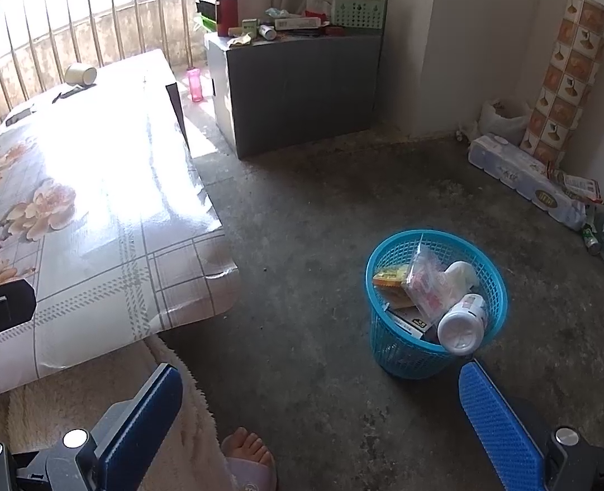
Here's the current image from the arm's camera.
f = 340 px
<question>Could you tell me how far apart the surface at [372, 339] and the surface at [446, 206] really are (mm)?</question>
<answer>573 mm.</answer>
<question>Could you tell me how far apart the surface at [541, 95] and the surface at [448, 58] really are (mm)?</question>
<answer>387 mm.</answer>
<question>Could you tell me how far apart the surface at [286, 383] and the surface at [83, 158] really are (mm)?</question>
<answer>536 mm.</answer>
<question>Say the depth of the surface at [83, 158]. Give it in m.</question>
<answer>0.339 m.</answer>
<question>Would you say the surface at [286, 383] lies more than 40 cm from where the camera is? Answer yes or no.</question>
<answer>Yes.</answer>
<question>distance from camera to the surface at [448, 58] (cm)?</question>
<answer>107.5 cm.</answer>
